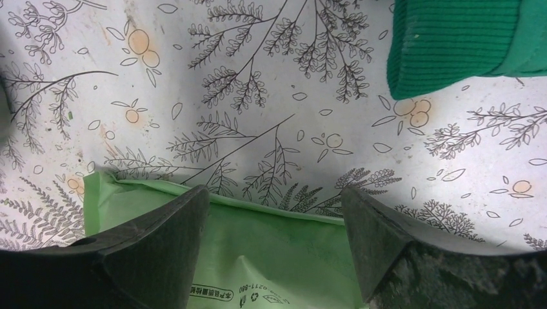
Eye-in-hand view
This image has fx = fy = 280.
**Question:** Can you see whether point (8, 183) or point (275, 133) is farther from the camera? Tell me briefly.
**Answer:** When point (8, 183) and point (275, 133) are compared by camera distance, the farther is point (8, 183).

**Question:** Need depth of point (107, 200) from the camera. [cm] Tell me briefly.
**Answer:** The distance between the lens and point (107, 200) is 18 cm.

**Question:** What depth does the camera see point (48, 185) at, in cm? Tell me briefly.
**Answer:** The estimated depth of point (48, 185) from the camera is 20 cm.

**Question:** Between point (48, 185) and point (107, 200), what's the distance, in cm? Tell me briefly.
**Answer:** Between point (48, 185) and point (107, 200), the distance is 6 cm.

**Question:** Given point (96, 223) and point (426, 207), return the one farther from the camera. Tell me briefly.
**Answer:** Seen from the camera, of point (96, 223) and point (426, 207) the further one is point (96, 223).

**Question:** Can you estimate how far point (196, 213) is from point (96, 223), in cm? Tell me briefly.
**Answer:** The segment joining point (96, 223) and point (196, 213) has a length of 10 cm.

**Question:** Tell me the distance from the viewpoint to point (196, 213). [cm] Tell me briefly.
**Answer:** Relative to the camera, point (196, 213) sits at a depth of 13 cm.

